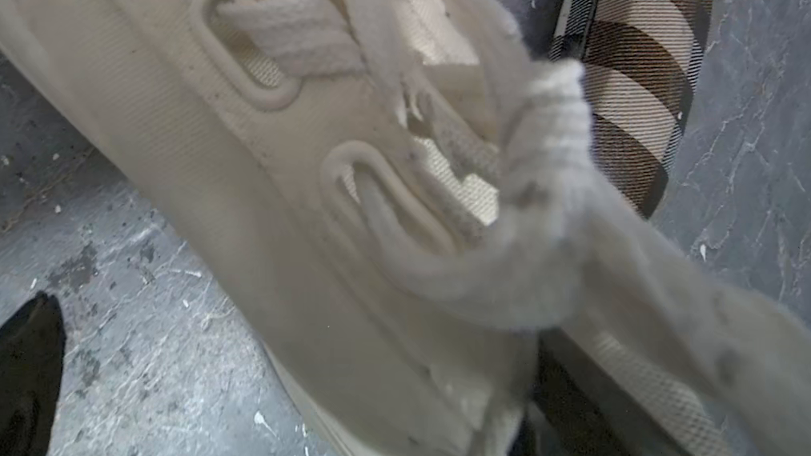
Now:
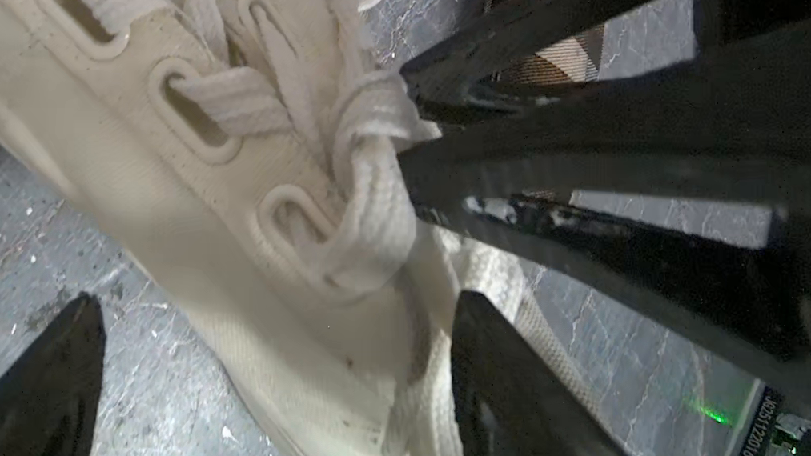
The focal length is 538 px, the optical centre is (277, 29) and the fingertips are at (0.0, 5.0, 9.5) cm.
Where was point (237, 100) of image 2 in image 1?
[298, 32]
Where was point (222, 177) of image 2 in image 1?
[276, 126]
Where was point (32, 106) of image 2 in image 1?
[55, 29]
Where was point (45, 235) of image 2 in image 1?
[71, 184]
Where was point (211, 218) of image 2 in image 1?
[260, 174]
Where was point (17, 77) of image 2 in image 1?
out of view
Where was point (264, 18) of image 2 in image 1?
out of view
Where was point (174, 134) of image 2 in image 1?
[219, 69]
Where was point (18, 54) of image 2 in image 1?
out of view
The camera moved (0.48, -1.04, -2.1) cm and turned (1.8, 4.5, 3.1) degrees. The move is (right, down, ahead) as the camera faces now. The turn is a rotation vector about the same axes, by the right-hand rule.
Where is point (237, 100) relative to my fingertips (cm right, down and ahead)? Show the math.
Match in image 1: (298, 32)
Lens distortion: small
Corrected for the turn = (298, 32) rotated by (-1.8, -4.5, -3.1) degrees = (256, 49)
Disparity in y = 49 − 100 = -51 px
Pixels from centre = 49 − 29 = 20 px
Depth = (focal length × move down − pixels from centre × move ahead) ÷ disparity = (538 × (-1.04) − 20 × (-2.1)) ÷ (-51) = (-559.52 − (-42)) ÷ (-51) = -517.52 ÷ (-51) = 10.1 cm
Right of the camera = (x − centre x) × depth ÷ focal length = (237 − 277) × 10.1 ÷ 538 = -0.8 cm
Down from the camera = (y − centre y) × depth ÷ focal length = (100 − 29) × 10.1 ÷ 538 = 1.3 cm
Offset = (right, down, depth) − fingertips = (-0.8, 1.3, 10.1) − (0.0, 5.0, 9.5) = (-0.8, -3.7, 0.6) cm
Between the fingers? no
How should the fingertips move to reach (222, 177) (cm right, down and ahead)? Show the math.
Match in image 1: (276, 126)
Lens distortion: small, but non-square pixels can throw off triangulation
Estimated depth ≈ 11.2 cm
Right of the camera ≈ -1.1 cm
Down from the camera ≈ 2.9 cm
Offset = (right, down, depth) − fingertips = (-1.1, 2.9, 11.2) − (0.0, 5.0, 9.5) = (-1.1, -2.1, 1.7) cm
Between the fingers? no
